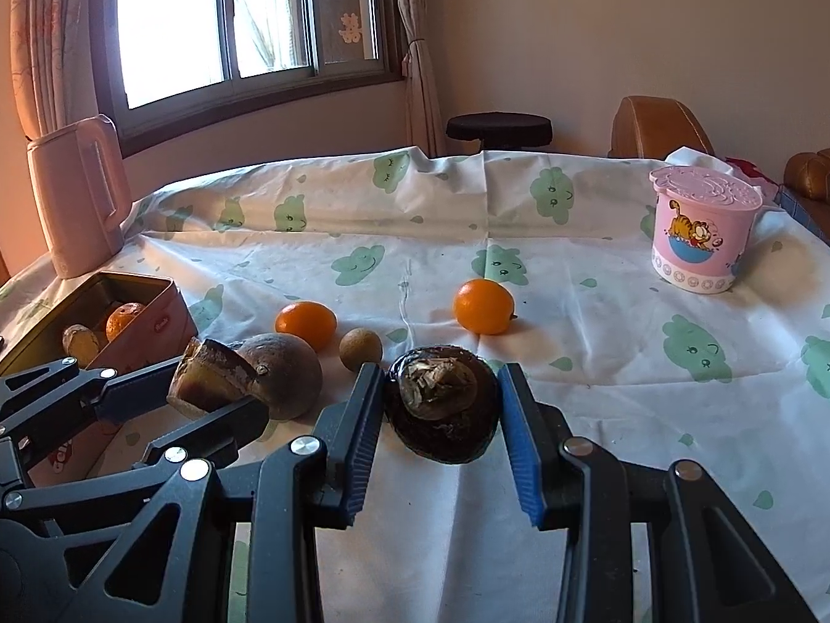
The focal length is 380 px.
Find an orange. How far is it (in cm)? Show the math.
Location: (483, 305)
Edges: (452, 306), (513, 306)
Apparent size = 513 - 452 = 61 px
Real size ≈ 3.9 cm
Depth = focal length × real size / apparent size = 380 × 3.9 / 61 = 24.3 cm
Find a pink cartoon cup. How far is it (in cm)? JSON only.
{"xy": [705, 210], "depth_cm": 22.5}
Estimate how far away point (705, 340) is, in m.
0.211
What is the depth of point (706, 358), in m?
0.198
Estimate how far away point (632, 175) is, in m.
0.358
